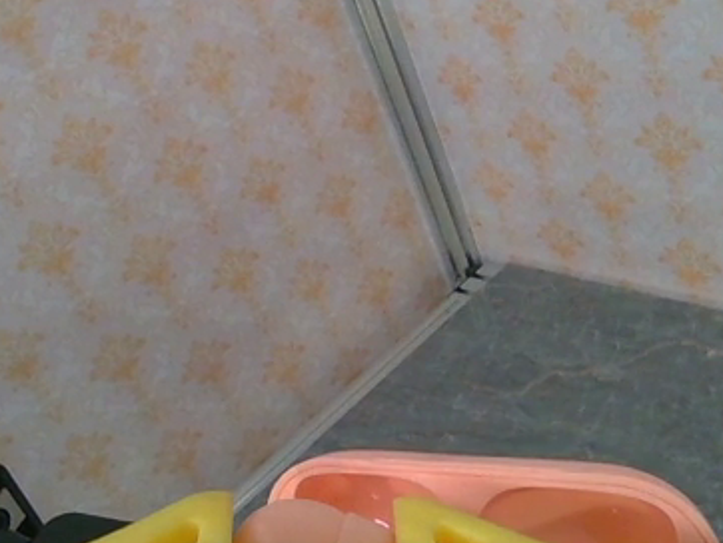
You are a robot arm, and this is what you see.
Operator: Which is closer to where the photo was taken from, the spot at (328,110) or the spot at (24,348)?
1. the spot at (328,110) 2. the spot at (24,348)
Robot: 2
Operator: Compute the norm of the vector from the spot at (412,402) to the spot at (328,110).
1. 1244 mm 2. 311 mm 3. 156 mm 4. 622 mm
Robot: 2
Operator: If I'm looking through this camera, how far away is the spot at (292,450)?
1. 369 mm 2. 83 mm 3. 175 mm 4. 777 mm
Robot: 4
